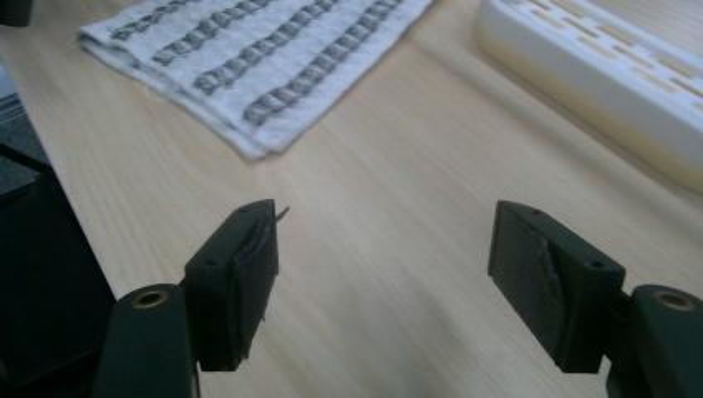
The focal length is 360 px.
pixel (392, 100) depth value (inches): 7.2
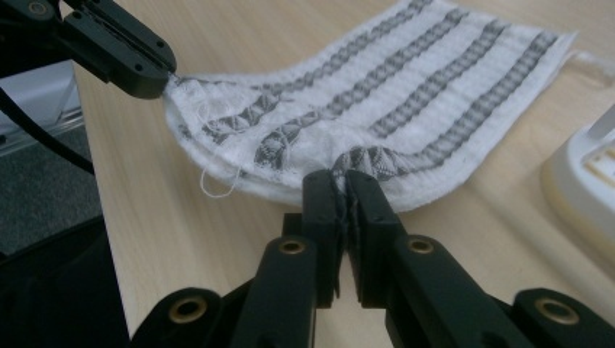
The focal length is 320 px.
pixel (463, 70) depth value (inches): 8.9
